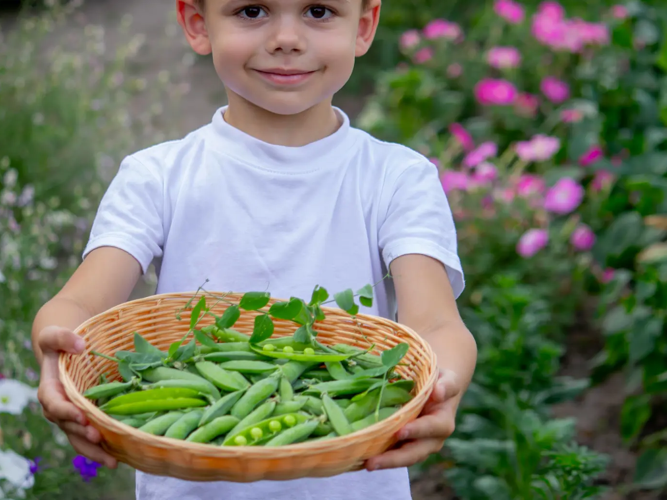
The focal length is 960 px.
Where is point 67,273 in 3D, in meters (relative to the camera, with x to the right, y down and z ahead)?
(-0.90, 0.08, 3.28)

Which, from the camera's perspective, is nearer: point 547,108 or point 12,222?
point 12,222

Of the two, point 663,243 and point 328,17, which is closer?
point 328,17

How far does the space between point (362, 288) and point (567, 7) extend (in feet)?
14.6

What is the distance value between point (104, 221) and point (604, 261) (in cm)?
236

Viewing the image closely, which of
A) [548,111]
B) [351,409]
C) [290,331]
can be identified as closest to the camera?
[351,409]

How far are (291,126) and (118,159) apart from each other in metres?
2.83

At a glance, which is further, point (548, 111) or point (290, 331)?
point (548, 111)

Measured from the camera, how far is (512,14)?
501 cm

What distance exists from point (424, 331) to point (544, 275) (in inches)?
91.5

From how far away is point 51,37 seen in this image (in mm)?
6424

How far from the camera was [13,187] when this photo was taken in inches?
159

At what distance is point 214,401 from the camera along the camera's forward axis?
1455 mm

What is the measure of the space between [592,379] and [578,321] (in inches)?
23.8

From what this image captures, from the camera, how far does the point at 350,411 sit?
1.43 m

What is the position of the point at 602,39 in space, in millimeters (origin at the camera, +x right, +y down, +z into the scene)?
(1352, -1061, 4775)

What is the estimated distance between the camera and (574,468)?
2219 mm

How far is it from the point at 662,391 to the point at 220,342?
1.92m

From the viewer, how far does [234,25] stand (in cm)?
161

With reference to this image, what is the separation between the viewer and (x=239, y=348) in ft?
5.19

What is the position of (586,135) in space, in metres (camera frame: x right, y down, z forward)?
(1.04, -0.47, 3.92)

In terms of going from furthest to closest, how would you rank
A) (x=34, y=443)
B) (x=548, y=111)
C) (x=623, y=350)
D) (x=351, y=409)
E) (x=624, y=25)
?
(x=548, y=111), (x=624, y=25), (x=623, y=350), (x=34, y=443), (x=351, y=409)

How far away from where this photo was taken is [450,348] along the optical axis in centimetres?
159
